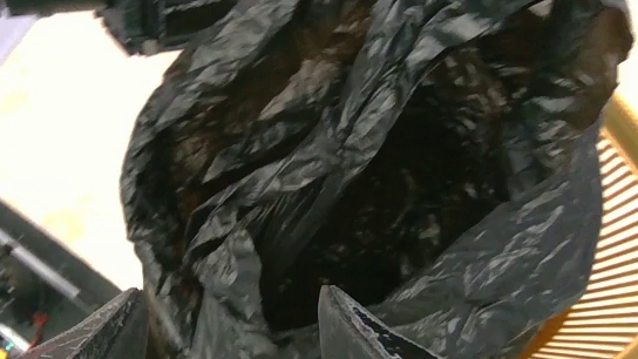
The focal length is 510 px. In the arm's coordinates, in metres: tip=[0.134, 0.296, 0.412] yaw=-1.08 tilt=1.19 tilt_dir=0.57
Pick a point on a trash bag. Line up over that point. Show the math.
Trash bag: pixel (360, 157)
Spot straight below the gripper: (255, 316)
Gap right in the image ≈ 0.039 m
Gap up in the image ≈ 0.044 m
Image right, in the arm's axes = (cos(yaw), sin(yaw)) = (cos(-1.08), sin(-1.08)) = (0.471, -0.882)
Image up, in the arm's axes = (-sin(yaw), cos(yaw)) = (0.882, 0.471)
Move = gap right × image right + gap up × image up = 0.039 × (0.471, -0.882) + 0.044 × (0.882, 0.471) = (0.057, -0.014) m
New position = tip + move = (0.134, 0.296) + (0.057, -0.014) = (0.191, 0.282) m
Distance to move = √(0.057² + (-0.014)²) = 0.059 m
Lined up already (within 0.02 m)? 0.059 ≥ 0.02, so no
